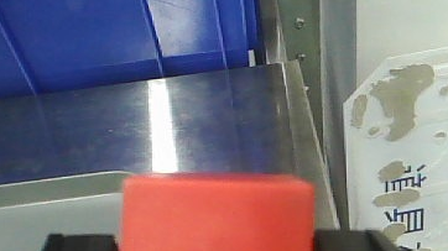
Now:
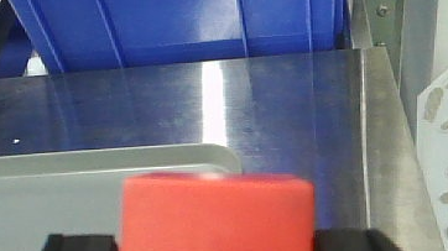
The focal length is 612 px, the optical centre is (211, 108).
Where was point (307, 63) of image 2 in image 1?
[222, 81]
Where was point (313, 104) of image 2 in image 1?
[227, 123]
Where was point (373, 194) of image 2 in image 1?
hidden
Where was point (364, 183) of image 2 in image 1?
hidden
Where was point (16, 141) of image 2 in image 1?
out of view
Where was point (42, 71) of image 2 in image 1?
out of view
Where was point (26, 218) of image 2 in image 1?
out of view
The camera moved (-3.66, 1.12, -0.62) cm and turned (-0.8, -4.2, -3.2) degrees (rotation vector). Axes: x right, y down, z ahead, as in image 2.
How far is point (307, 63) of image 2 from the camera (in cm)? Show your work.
Match in image 1: (222, 81)
Lens distortion: small
With the camera's turn undone = (222, 81) rotated by (0.8, 4.2, 3.2) degrees = (269, 74)
Parallax in x = 269 - 307 = -38 px
Pixels from centre = 269 - 211 = 58 px
Depth = (focal length · move right - pixels from centre · move ahead) / parallax = (612 · (-3.66) - 58 · (-0.62)) / (-38) = (-2239.92 - (-35.96)) / (-38) = -2203.96 / (-38) = 58.0 cm
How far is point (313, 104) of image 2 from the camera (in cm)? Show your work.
Match in image 1: (227, 123)
Lens distortion: small
With the camera's turn undone = (227, 123) rotated by (0.8, 4.2, 3.2) degrees = (271, 117)
Parallax in x = 271 - 313 = -42 px
Pixels from centre = 271 - 211 = 60 px
Depth = (focal length · move right - pixels from centre · move ahead) / parallax = (612 · (-3.66) - 60 · (-0.62)) / (-42) = (-2239.92 - (-37.2)) / (-42) = -2202.72 / (-42) = 52.4 cm
